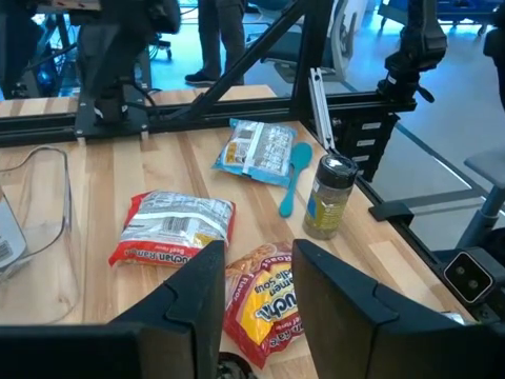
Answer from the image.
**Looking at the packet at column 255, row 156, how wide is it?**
4.0 inches

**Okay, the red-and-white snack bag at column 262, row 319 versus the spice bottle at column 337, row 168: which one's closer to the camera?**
The red-and-white snack bag

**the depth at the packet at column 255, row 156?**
20.4 inches

